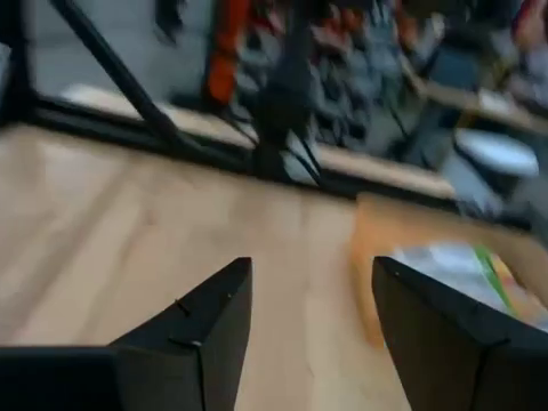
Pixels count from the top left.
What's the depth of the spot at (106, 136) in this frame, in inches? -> Maybe 21.0 in.
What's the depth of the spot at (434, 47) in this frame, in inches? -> Maybe 75.5 in.
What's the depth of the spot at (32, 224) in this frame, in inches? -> Maybe 14.8 in.
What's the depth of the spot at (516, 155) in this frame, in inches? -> Maybe 77.0 in.
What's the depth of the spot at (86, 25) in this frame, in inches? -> Maybe 17.9 in.
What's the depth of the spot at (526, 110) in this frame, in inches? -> Maybe 81.8 in.
